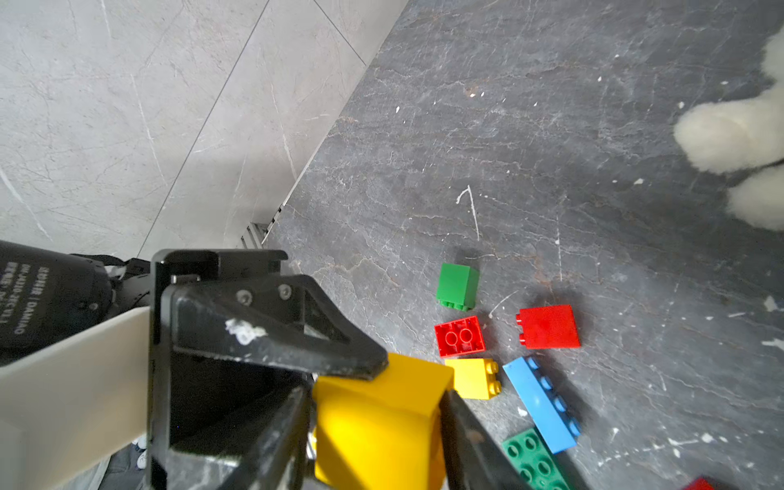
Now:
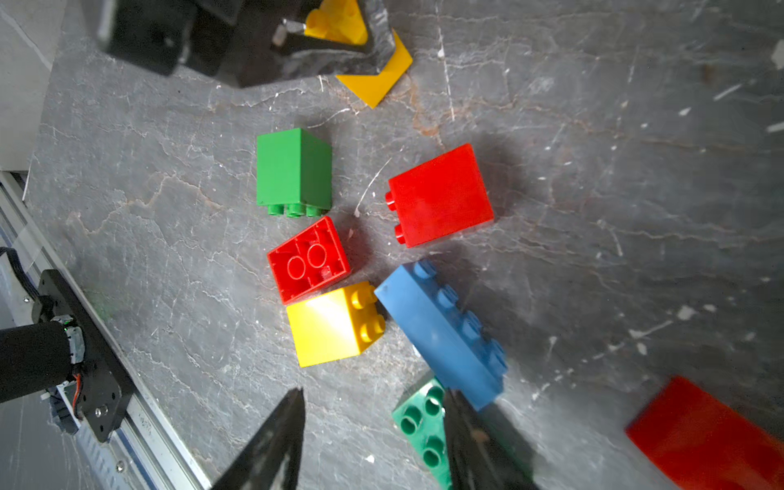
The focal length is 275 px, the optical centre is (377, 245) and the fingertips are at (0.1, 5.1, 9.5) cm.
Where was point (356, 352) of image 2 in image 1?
[486, 397]
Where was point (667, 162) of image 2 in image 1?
[697, 343]
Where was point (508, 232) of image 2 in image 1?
[591, 355]
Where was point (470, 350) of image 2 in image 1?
[558, 415]
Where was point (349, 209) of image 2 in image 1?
[485, 312]
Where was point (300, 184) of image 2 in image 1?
[464, 295]
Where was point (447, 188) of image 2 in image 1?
[555, 323]
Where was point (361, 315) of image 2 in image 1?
[490, 378]
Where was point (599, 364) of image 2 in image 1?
[646, 455]
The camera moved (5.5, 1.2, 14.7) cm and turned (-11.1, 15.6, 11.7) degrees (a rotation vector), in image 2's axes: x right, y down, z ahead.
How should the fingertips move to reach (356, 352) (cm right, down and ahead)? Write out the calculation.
In image 1: (486, 397)
Lens distortion: small
With the camera's turn undone = (486, 397) rotated by (11.1, -15.6, -11.7) degrees = (421, 311)
Shift in x = 421 − 356 = 65 px
Pixels from centre = 421 − 377 = 44 px
Depth = (focal length × move right − pixels from centre × move ahead) ÷ shift = (275 × 5.5 − 44 × 14.7) ÷ 65 = (1512.5 − 646.8) ÷ 65 = 865.7 ÷ 65 = 13.3 cm
Right of the camera ≈ -1.0 cm
Down from the camera ≈ 4.8 cm
From the fingertips = (right, down, depth) − fingertips = (-1.0, 4.8, 13.3) − (0.1, 5.1, 9.5) = (-1.1, -0.3, 3.8) cm
Is that point where the fingertips would close? no
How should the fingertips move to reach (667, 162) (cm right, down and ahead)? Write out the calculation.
In image 1: (697, 343)
Lens distortion: small
With the camera's turn undone = (697, 343) rotated by (11.1, -15.6, -11.7) degrees = (561, 228)
Shift in x = 561 − 667 = -106 px
Pixels from centre = 561 − 377 = 184 px
Depth = (focal length × move right − pixels from centre × move ahead) ÷ shift = (275 × 5.5 − 184 × 14.7) ÷ (-106) = (1512.5 − 2704.8) ÷ (-106) = -1192.3 ÷ (-106) = 11.2 cm
Right of the camera ≈ 11.8 cm
Down from the camera ≈ -3.2 cm
From the fingertips = (right, down, depth) − fingertips = (11.8, -3.2, 11.2) − (0.1, 5.1, 9.5) = (11.7, -8.3, 1.7) cm
Is that point where the fingertips would close? no
